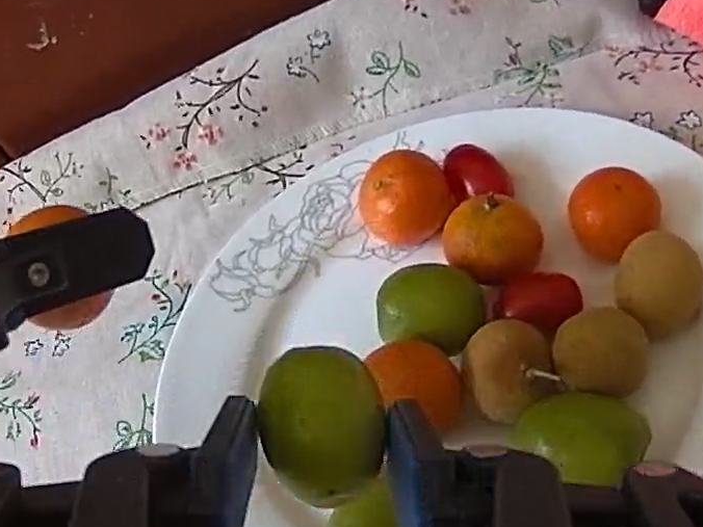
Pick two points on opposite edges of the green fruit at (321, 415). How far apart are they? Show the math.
Real span: about 3.0 cm
Edges: (321, 346), (321, 507)
Span in pixels = 507 - 346 = 161 px
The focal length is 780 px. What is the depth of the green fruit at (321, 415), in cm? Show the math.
Depth = focal length * real span / span in pixels = 780 * 3.0 / 161 = 14.5 cm
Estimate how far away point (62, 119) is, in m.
0.374
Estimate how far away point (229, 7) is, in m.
0.342
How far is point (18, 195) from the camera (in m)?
0.358
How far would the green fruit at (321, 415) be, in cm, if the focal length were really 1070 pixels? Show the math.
Depth = focal length * real span / span in pixels = 1070 * 3.0 / 161 = 19.9 cm
